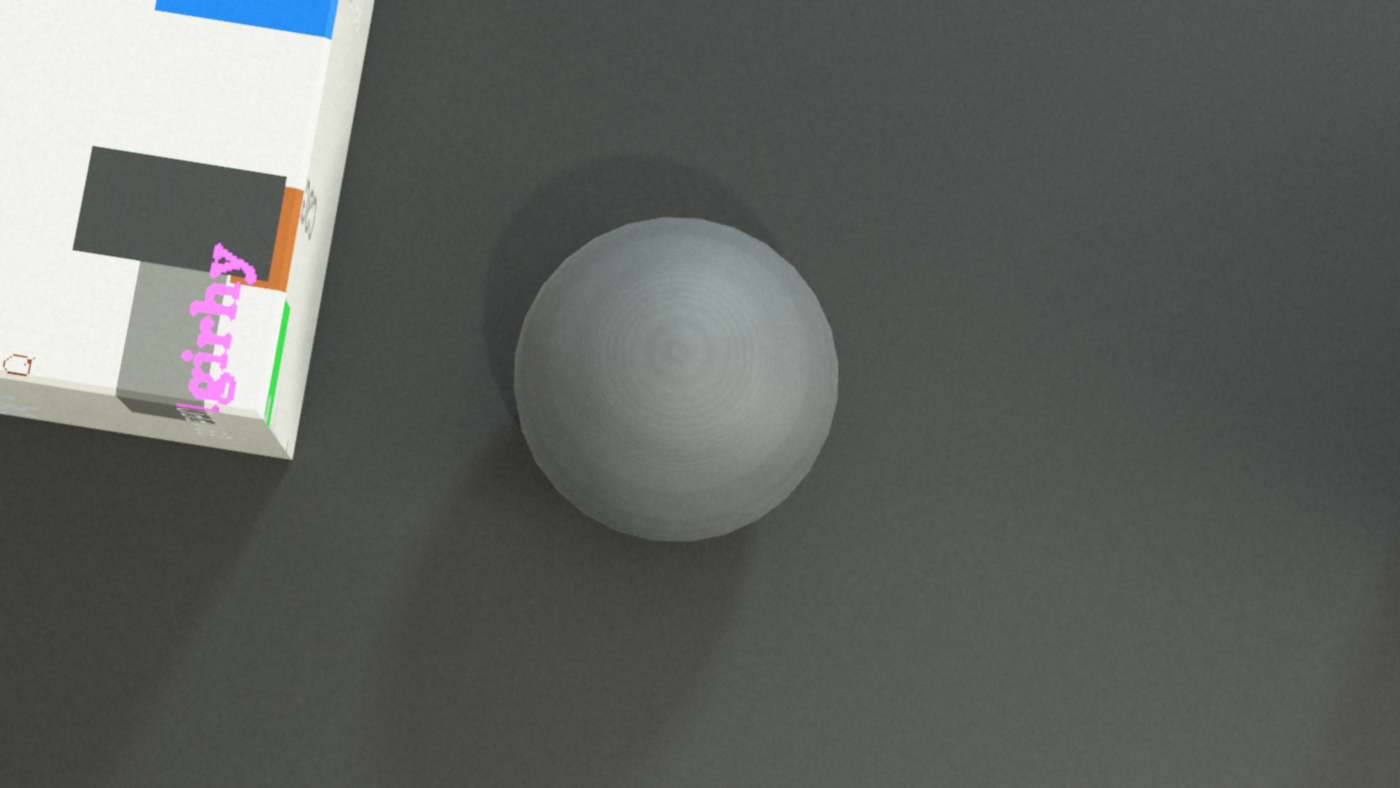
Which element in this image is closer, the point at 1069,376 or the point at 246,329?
the point at 246,329

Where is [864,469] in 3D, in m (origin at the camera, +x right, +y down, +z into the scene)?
(0.021, 0.010, 0.395)

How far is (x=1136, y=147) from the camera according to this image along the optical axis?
40.3 centimetres

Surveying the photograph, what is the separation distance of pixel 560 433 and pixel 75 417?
2.57 inches

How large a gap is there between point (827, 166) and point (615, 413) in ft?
0.198

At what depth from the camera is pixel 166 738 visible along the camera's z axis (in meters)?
0.386

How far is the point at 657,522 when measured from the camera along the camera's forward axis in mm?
366

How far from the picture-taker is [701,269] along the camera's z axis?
1.183ft

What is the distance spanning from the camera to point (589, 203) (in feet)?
1.309

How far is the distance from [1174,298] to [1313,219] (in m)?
0.022

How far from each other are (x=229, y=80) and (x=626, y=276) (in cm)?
5.3

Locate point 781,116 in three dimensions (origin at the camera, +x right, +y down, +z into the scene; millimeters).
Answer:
(11, -36, 402)

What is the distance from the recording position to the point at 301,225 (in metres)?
0.364

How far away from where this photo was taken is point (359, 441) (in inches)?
15.48

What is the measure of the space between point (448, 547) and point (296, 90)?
0.064 meters

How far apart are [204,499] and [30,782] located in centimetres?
4.2

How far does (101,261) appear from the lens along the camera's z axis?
359 millimetres

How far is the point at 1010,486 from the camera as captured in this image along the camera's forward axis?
39.5 cm

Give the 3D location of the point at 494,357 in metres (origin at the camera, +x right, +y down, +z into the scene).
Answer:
(-0.027, -0.005, 0.395)

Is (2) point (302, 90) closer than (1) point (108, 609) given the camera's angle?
Yes

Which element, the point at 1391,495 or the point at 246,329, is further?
the point at 1391,495
